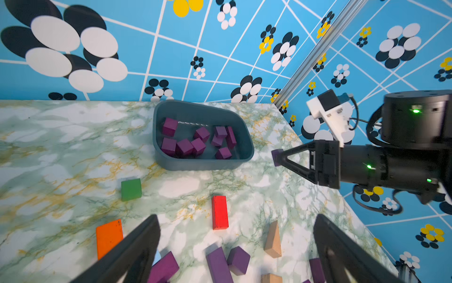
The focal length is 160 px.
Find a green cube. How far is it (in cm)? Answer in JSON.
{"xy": [131, 189], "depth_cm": 28.4}
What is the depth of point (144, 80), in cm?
40.3
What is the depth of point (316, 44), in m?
0.67
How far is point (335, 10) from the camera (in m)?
0.58
